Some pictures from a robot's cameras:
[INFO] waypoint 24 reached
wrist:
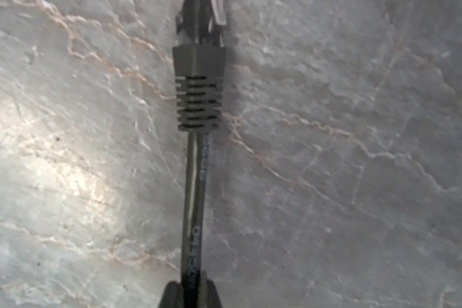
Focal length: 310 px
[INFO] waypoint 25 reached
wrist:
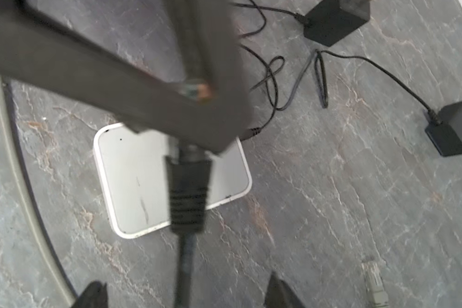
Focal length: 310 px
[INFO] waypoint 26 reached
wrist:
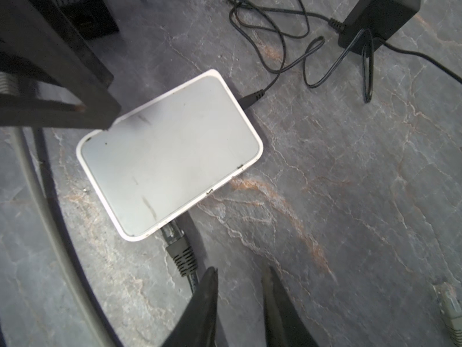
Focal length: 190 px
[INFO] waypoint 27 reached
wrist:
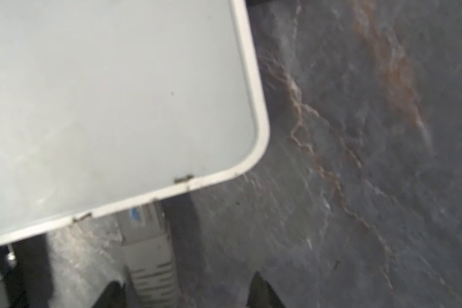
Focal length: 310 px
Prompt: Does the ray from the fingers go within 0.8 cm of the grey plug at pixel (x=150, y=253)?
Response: Nope.

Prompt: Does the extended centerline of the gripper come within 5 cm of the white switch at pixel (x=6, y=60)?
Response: Nope.

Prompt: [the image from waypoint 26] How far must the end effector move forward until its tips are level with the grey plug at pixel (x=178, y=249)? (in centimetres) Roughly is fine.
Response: 3 cm.

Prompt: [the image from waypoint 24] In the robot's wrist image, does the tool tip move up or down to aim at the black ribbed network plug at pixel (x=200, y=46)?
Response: Up.

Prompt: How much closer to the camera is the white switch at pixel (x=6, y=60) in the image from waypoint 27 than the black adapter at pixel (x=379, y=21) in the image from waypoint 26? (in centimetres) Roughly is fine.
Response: 9 cm.

